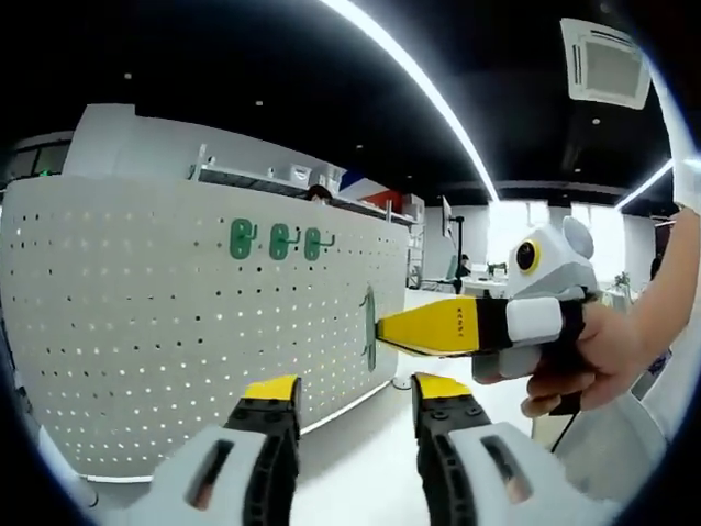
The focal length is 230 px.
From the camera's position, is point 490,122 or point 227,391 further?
point 490,122

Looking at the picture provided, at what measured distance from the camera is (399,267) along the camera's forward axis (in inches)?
19.32

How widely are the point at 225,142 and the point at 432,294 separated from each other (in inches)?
112.03

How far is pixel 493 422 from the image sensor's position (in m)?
0.306

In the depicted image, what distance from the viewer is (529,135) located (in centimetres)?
223.2

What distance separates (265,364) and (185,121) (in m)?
3.063

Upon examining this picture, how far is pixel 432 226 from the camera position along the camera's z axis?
5.254 m

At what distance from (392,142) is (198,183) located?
344.6 centimetres

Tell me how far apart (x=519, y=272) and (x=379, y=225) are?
0.298 m

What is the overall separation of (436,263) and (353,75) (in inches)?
168.37

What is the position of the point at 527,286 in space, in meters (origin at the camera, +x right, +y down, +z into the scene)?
(0.134, 0.017, 0.137)

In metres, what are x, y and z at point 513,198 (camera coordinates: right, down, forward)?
(3.976, -1.616, 4.503)

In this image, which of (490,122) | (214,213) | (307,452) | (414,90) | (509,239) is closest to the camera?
(214,213)

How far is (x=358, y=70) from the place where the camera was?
1.691 m

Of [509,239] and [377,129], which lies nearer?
[377,129]

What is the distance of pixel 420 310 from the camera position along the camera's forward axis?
0.341 feet

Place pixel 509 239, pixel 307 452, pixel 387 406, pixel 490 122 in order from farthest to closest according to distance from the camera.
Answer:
pixel 509 239 > pixel 490 122 > pixel 387 406 > pixel 307 452

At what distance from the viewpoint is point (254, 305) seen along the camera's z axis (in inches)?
9.93

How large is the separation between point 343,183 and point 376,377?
385.6 centimetres

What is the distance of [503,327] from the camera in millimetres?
89

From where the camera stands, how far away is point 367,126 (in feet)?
8.877

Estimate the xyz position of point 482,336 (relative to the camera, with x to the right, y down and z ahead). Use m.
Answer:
(0.060, 0.033, 0.089)

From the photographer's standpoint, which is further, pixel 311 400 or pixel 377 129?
pixel 377 129
